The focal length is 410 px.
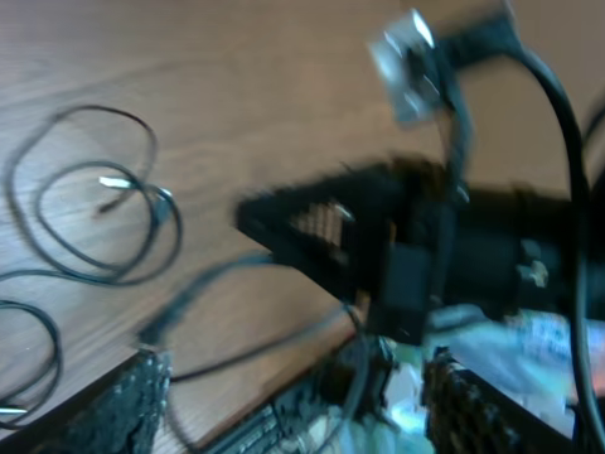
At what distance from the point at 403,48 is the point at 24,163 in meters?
0.43

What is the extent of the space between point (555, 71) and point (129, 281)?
0.81 meters

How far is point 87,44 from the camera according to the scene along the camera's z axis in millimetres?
492

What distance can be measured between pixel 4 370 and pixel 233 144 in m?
0.39

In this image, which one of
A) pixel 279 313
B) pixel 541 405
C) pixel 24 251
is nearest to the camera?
pixel 24 251

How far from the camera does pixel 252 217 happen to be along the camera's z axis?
213 millimetres

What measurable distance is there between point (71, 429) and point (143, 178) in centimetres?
49.2

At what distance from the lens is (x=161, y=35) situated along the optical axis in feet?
1.82

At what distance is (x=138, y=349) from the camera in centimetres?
48.6

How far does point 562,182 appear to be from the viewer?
2.654ft

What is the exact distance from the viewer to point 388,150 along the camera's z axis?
2.733 feet

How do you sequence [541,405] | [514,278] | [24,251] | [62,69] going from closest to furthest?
[514,278] → [24,251] → [62,69] → [541,405]

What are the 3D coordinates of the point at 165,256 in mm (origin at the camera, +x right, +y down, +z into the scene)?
(-174, 38, 521)

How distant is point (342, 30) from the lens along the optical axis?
0.79m

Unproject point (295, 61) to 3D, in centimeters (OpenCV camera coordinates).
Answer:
(-1.2, -28.4, 70.2)

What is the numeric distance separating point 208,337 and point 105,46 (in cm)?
39.3

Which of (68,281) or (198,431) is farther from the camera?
(198,431)

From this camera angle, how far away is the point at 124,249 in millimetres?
490

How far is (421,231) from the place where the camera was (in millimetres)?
166

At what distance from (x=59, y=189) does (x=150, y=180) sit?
104 millimetres

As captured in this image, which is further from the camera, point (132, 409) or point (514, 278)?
point (514, 278)

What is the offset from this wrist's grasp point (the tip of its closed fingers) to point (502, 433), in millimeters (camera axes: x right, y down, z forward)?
(34, -1, -30)

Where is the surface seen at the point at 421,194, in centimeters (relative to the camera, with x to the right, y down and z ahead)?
(5.1, -1.4, 17.5)

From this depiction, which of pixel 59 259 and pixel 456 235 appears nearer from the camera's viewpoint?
pixel 456 235

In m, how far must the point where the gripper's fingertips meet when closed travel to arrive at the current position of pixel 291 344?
0.55

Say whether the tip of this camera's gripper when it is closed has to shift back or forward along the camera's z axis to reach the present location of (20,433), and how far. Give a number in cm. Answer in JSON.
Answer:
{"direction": "back", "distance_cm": 3.6}

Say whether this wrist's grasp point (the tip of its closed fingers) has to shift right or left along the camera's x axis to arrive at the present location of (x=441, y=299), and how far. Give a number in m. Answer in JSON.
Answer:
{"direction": "right", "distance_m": 0.064}
